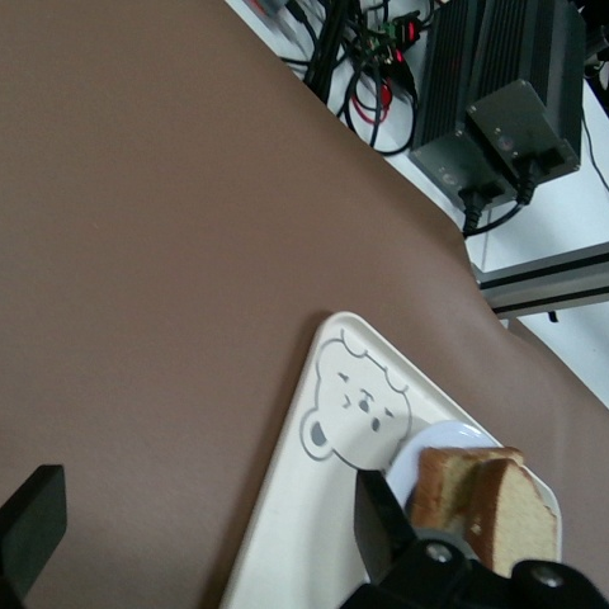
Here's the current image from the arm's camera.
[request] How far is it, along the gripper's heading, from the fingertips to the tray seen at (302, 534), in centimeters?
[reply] 14.4 cm
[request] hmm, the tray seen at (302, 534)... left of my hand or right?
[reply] right
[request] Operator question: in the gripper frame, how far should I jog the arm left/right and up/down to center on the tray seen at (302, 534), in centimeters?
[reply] right 4.9 cm and down 9.6 cm
